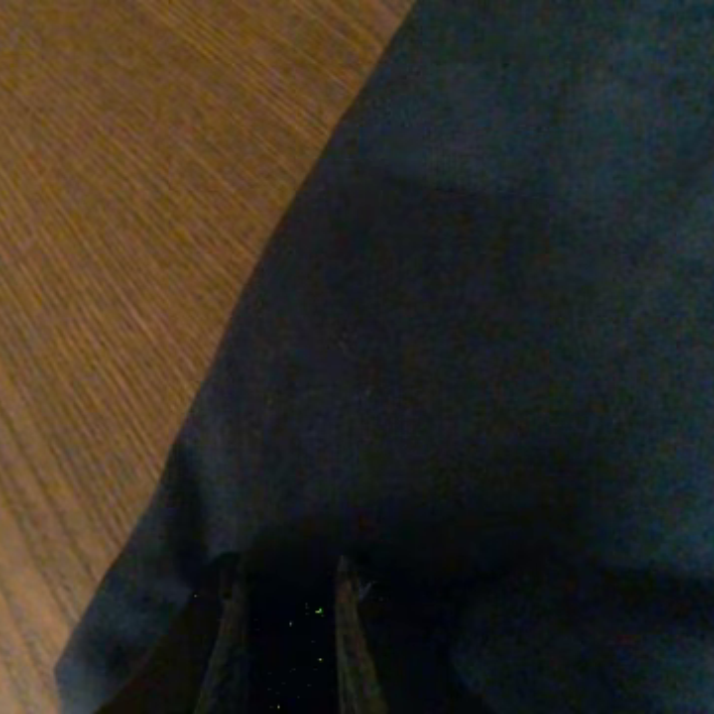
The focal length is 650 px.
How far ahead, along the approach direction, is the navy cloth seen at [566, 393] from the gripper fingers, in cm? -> approximately 3.5 cm
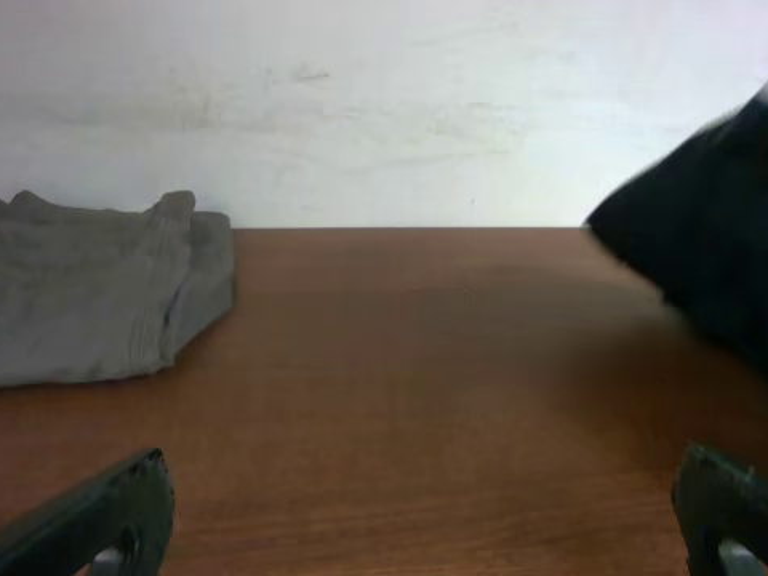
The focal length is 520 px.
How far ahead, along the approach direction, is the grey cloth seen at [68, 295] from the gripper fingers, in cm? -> approximately 30.0 cm
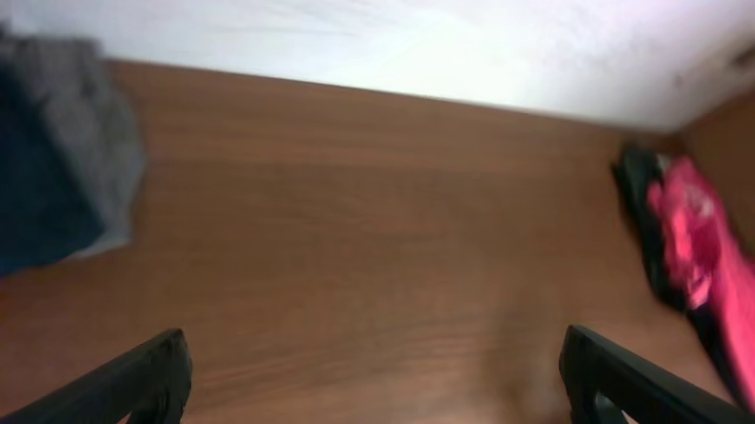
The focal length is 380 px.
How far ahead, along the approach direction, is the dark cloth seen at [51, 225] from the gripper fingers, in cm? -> approximately 21.7 cm
